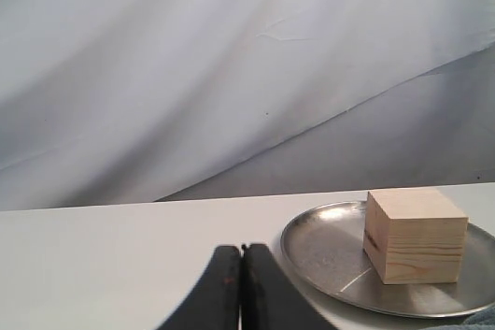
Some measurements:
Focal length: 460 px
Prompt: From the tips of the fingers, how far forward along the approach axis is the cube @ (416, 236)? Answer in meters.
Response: 0.230

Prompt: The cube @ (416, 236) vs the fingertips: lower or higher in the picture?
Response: higher

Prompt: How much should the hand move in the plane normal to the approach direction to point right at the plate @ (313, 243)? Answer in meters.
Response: right 0.075, down 0.156

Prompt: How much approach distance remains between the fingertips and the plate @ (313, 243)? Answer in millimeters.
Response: 308

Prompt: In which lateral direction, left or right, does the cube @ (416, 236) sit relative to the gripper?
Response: right

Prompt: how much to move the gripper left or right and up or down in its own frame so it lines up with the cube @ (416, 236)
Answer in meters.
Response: right 0.142, down 0.105

